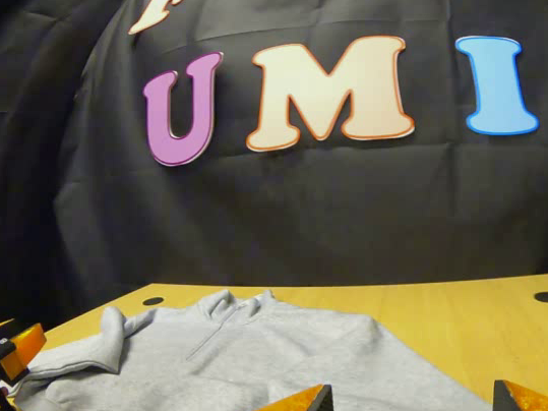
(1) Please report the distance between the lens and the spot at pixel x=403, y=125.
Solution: The camera is 69 cm from the spot at pixel x=403, y=125.
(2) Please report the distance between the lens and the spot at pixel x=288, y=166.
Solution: The camera is 79 cm from the spot at pixel x=288, y=166.
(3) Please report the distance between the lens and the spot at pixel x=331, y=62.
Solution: The camera is 74 cm from the spot at pixel x=331, y=62.
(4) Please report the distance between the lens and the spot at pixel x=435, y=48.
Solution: The camera is 65 cm from the spot at pixel x=435, y=48.
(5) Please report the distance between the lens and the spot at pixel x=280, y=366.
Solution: The camera is 37 cm from the spot at pixel x=280, y=366.
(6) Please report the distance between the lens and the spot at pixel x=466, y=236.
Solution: The camera is 65 cm from the spot at pixel x=466, y=236.
